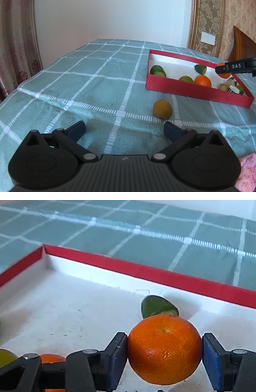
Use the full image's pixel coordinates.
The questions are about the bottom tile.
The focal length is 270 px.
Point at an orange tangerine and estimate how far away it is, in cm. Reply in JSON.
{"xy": [164, 349], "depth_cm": 11.8}
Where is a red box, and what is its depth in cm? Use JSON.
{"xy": [167, 274], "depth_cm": 28.2}
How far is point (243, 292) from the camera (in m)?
0.264
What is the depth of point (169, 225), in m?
0.491
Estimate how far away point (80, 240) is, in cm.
41.0
